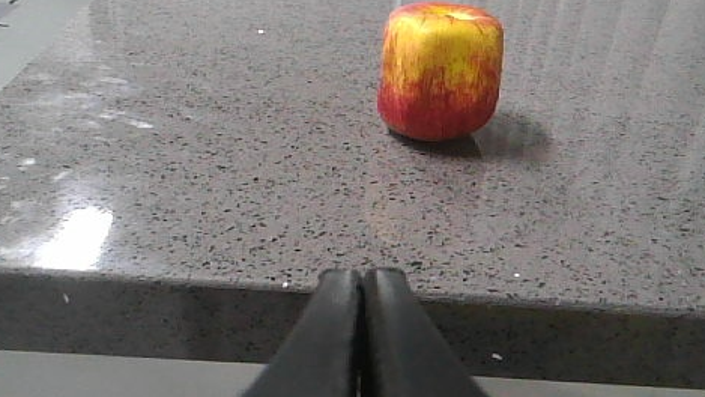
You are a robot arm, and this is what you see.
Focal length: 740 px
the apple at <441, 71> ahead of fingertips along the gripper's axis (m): 0.248
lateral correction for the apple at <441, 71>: right
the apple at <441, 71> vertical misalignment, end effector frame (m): 0.029 down
